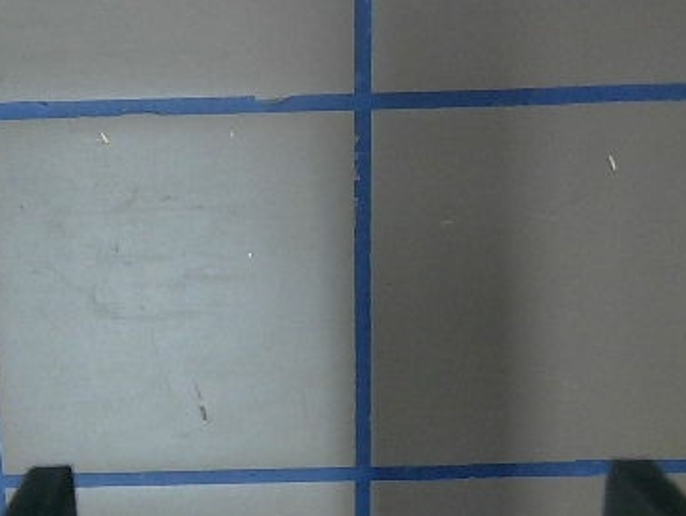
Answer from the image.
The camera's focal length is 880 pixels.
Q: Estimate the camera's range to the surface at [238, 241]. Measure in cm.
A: It's about 53.1 cm away.
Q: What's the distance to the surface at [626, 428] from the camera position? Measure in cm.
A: 57.4 cm from the camera.
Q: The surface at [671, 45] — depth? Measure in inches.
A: About 20.7 in.
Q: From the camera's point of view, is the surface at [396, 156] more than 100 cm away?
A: No.
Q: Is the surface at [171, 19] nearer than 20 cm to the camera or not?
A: No.
